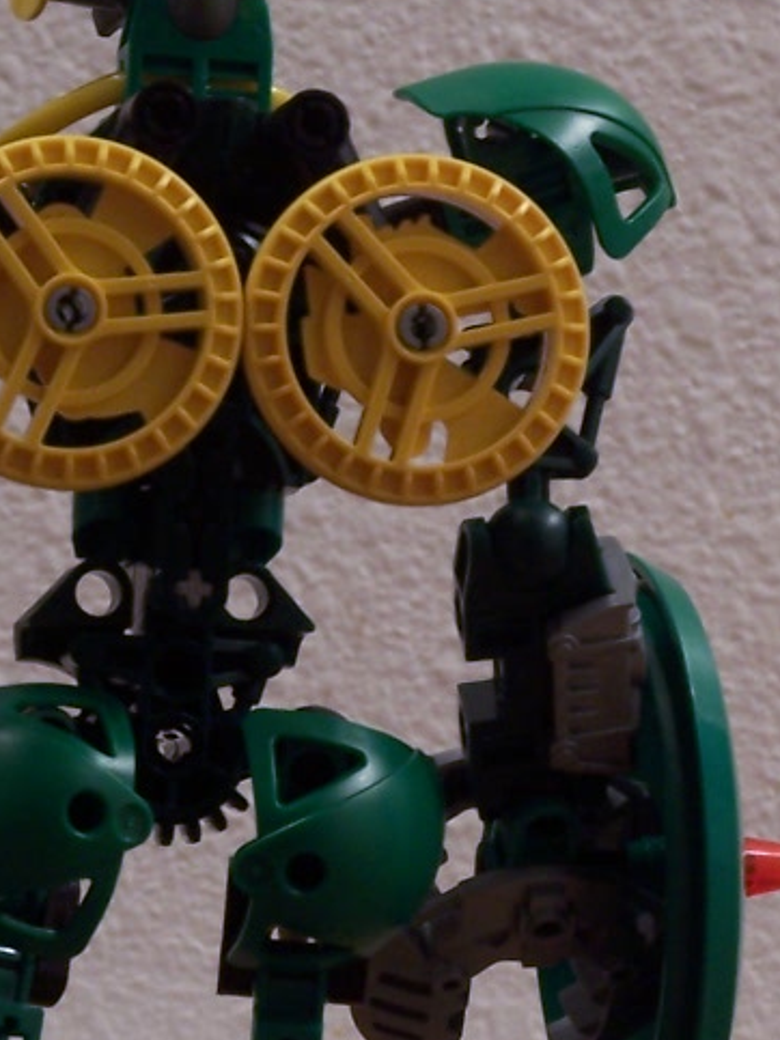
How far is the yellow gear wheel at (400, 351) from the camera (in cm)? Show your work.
Opposite edges: (415, 155), (415, 508)
Real span ≈ 3.7 cm
Apparent span = 508 - 155 = 353 px
Focal length ≈ 8710 px
Distance from the camera = focal length * real span / apparent span = 8710 * 3.7 / 353 = 91.3 cm
